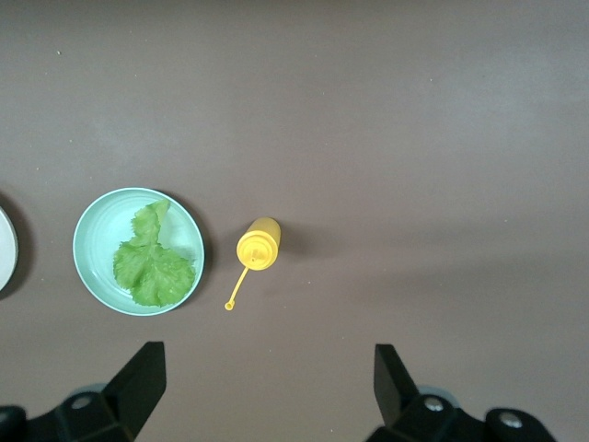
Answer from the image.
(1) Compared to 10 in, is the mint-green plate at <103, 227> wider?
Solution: No.
